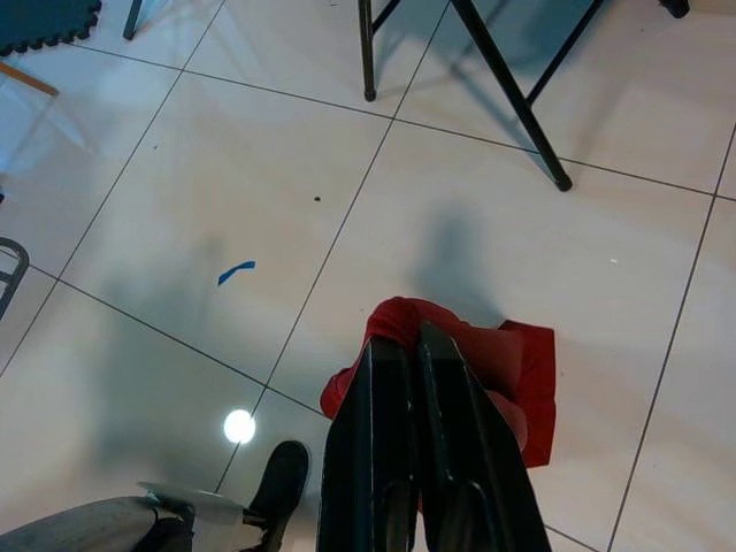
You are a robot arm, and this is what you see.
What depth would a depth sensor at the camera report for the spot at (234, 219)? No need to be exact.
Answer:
929 mm
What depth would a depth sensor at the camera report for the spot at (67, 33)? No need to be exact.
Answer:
1171 mm
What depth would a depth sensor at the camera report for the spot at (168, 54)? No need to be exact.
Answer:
1103 mm
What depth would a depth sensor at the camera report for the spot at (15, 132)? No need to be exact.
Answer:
1152 mm
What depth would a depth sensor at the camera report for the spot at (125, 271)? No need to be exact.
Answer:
957 mm
